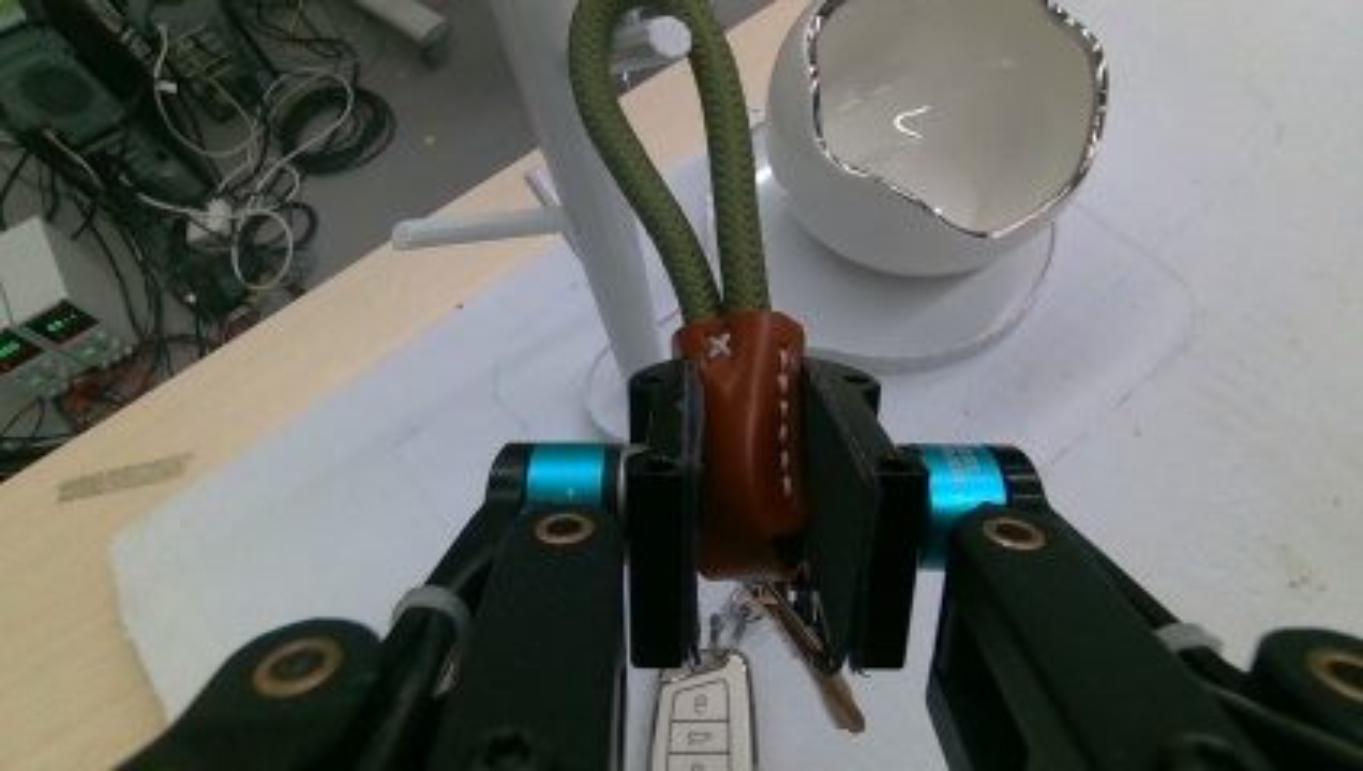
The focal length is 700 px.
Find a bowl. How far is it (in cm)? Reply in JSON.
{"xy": [940, 94], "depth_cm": 32.1}
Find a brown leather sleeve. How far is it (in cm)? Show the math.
Location: (744, 345)
Edges: (737, 316), (742, 576)
Size in the image = sqrt((742 - 737)^2 + (576 - 316)^2) = 260 px
Actual size ≈ 3.7 cm
Distance from the camera = focal length * actual size / size in the image = 700 * 3.7 / 260 = 10.0 cm
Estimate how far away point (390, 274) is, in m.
0.395
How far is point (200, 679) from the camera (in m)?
0.287
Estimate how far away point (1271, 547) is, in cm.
27.2
